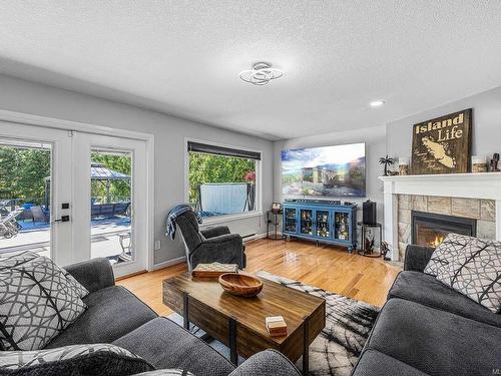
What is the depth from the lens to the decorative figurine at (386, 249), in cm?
386.7
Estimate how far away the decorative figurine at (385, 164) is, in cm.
386.9
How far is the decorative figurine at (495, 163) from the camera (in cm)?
259.4
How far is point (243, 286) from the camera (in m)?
1.754
